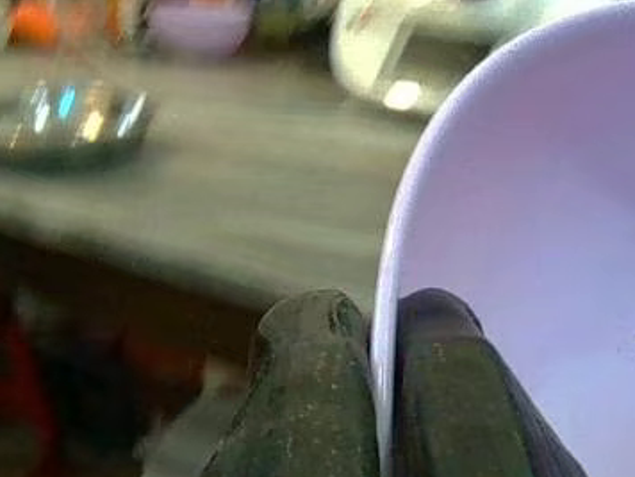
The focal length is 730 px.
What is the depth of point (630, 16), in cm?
11.1
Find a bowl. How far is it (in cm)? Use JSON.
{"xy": [198, 27], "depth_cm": 93.0}
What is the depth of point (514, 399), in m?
0.07
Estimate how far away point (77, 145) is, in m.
0.52
